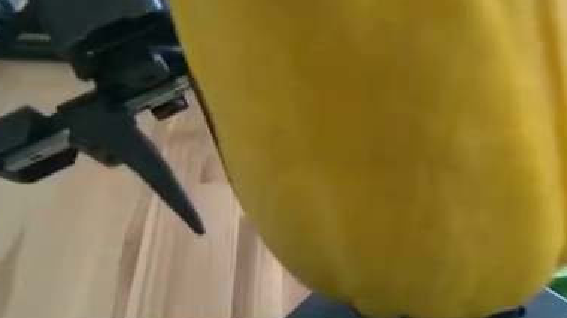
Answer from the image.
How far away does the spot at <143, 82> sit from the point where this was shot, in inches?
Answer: It's roughly 10.7 inches from the lens.
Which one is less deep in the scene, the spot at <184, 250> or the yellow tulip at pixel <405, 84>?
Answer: Looks like the yellow tulip at pixel <405, 84>.
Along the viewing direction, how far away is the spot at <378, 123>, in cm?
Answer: Close to 6.2 centimetres.
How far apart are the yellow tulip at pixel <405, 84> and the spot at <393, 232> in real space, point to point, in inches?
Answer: About 0.8 inches.
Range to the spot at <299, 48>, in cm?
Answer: About 6.2 centimetres from the camera.
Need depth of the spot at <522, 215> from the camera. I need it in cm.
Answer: That's 6.1 centimetres.
